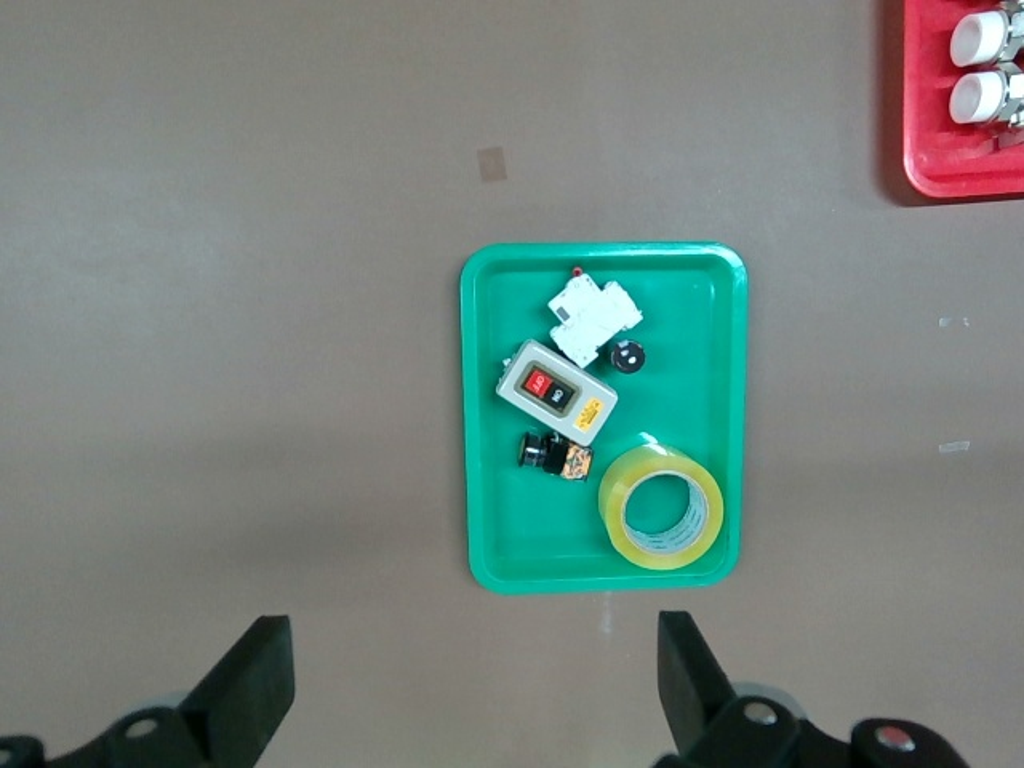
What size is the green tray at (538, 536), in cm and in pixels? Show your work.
True size ≈ 32.8 cm
Edges: (604, 244), (604, 589)
Size in the image = 589 − 244 = 345 px
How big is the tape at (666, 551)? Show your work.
True size ≈ 11.7 cm
Edges: (638, 447), (684, 564)
Size in the image = √((684 − 638)² + (564 − 447)²) = 126 px
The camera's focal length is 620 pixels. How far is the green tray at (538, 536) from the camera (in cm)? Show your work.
Distance from the camera = focal length × true size ÷ size in the image = 620 × 32.8 ÷ 345 = 58.9 cm
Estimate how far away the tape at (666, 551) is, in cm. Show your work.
Distance from the camera = focal length × true size ÷ size in the image = 620 × 11.7 ÷ 126 = 57.6 cm
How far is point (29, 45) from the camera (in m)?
0.54
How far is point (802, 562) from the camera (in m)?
0.63
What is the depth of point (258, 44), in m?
0.55
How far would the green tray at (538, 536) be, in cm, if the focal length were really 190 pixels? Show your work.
Distance from the camera = focal length × true size ÷ size in the image = 190 × 32.8 ÷ 345 = 18.1 cm
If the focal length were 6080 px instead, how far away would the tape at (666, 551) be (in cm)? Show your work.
Distance from the camera = focal length × true size ÷ size in the image = 6080 × 11.7 ÷ 126 = 564.6 cm
